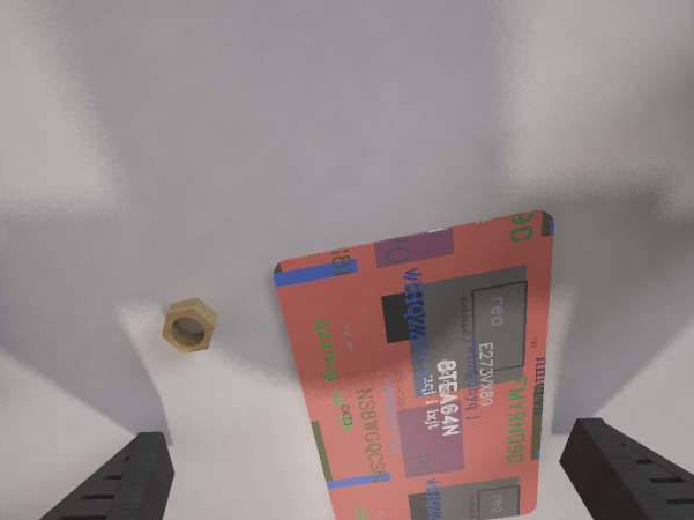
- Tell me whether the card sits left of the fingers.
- No
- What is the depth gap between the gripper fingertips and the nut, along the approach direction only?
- 0.2 inches
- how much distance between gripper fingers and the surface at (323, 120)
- 2.8 inches
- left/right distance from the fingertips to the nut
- 1.6 inches to the left
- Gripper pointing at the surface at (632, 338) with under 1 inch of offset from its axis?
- No
